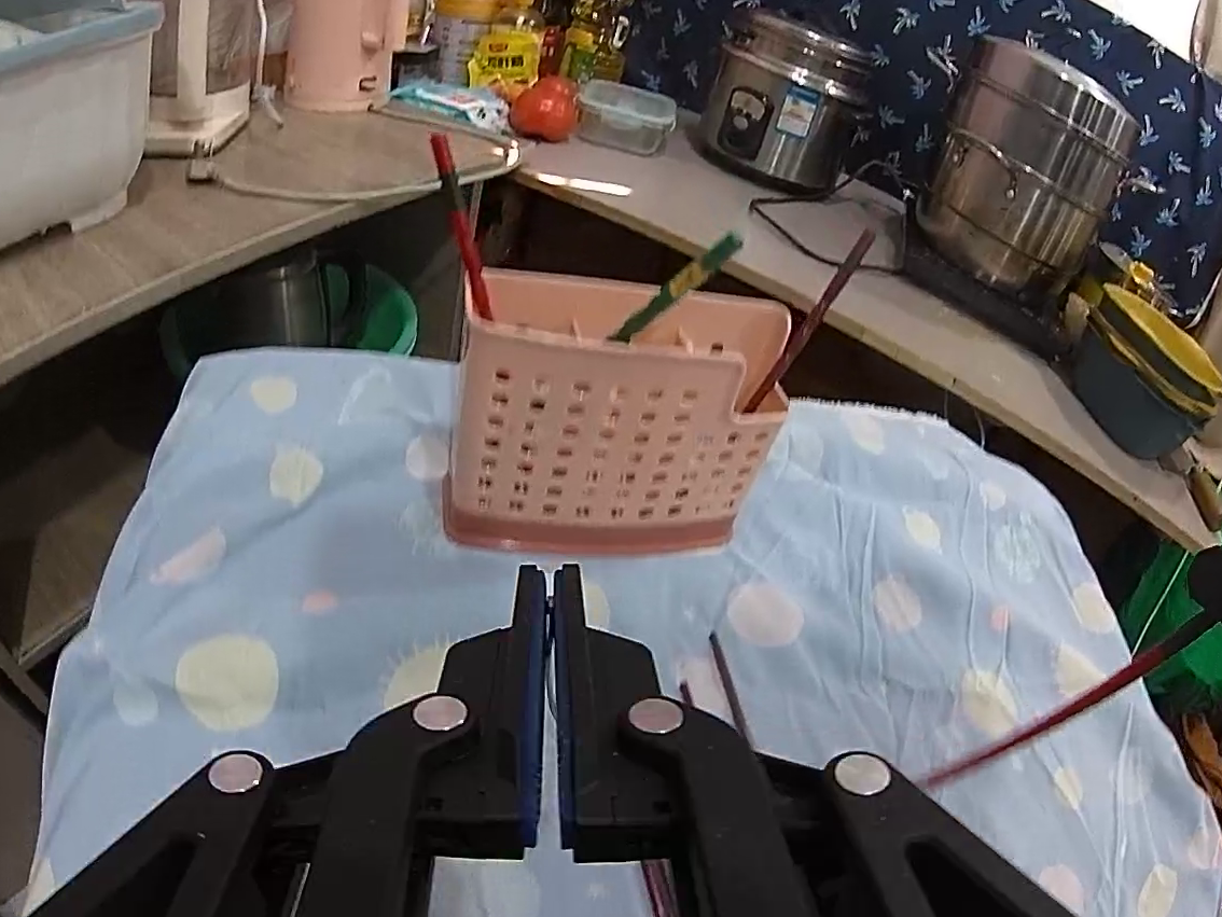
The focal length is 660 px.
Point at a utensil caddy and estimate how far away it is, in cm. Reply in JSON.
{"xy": [611, 429], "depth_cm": 33.9}
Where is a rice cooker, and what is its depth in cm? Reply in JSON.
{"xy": [786, 98], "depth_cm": 83.8}
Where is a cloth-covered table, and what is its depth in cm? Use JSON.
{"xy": [289, 572], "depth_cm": 33.6}
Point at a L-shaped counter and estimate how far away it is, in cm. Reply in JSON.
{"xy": [225, 220], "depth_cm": 50.7}
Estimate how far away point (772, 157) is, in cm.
90.1
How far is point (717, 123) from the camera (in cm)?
92.7
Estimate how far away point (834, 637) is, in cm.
36.1
